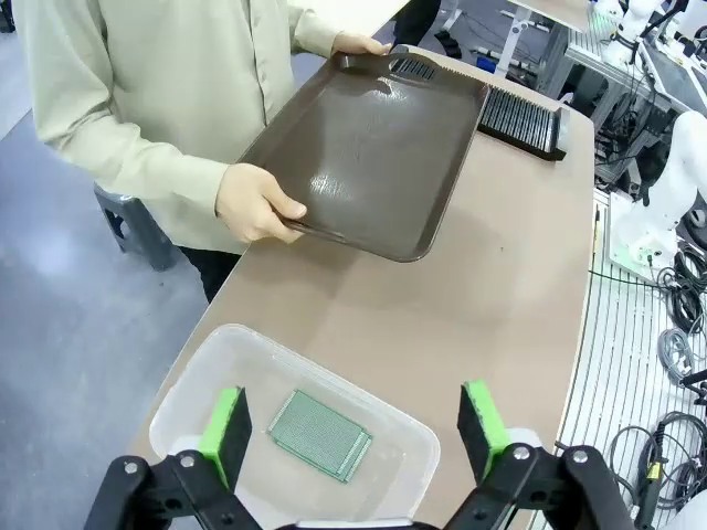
| straight-line distance pixel <154, 342> to the tub at <209, 375> (meters) | 1.112 |
| closest between the tub at <209, 375> and pixel <190, 314> | tub at <209, 375> |
| more distant: pixel <370, 99> or pixel <127, 260> | pixel <127, 260> |
| pixel <27, 430> z-depth (meters) | 1.186 |
| less depth (pixel <154, 342> vs pixel <409, 76>) | pixel <409, 76> |
| measured depth of pixel <323, 287> (meters) | 0.638 |
| Euclidean pixel <323, 287>–pixel <370, 99> (meters) | 0.310 |
